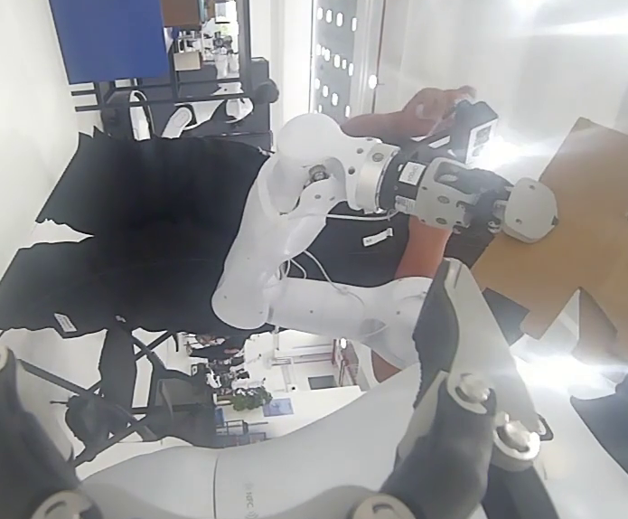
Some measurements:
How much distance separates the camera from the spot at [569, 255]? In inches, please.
around 16.4 inches
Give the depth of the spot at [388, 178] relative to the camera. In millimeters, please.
around 465 millimeters
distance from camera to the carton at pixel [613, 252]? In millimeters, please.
around 413 millimeters
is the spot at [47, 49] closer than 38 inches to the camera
yes
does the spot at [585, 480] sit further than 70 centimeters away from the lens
no
